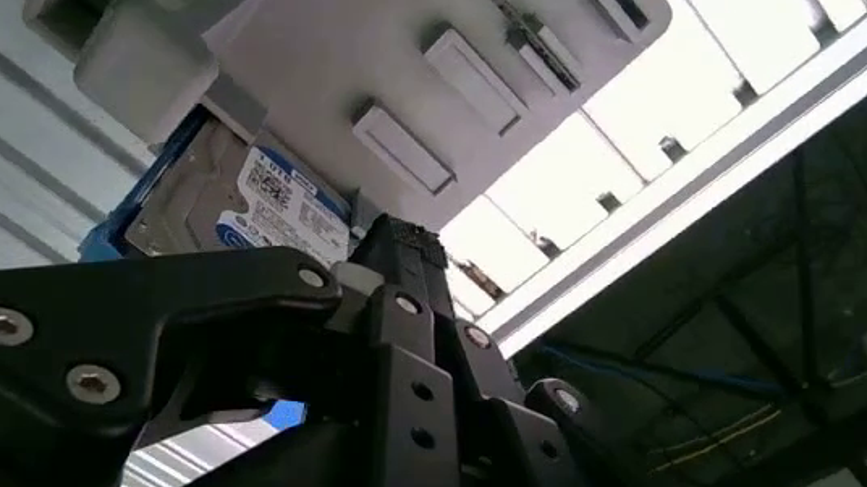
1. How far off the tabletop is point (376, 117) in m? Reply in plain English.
Relative to the tabletop, the height of point (376, 117) is 0.017 meters.
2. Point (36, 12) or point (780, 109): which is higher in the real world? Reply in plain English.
The one that's higher is point (36, 12).
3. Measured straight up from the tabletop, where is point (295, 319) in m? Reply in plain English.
Relative to the tabletop, the height of point (295, 319) is 0.232 meters.
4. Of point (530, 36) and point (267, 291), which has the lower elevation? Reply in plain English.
The one that's lower is point (530, 36).
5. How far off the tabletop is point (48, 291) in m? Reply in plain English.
Relative to the tabletop, the height of point (48, 291) is 0.253 meters.
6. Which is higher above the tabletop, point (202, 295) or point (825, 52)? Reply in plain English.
The one that's higher is point (202, 295).
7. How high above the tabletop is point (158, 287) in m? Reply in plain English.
Measured up from the tabletop, point (158, 287) is at 0.243 meters.
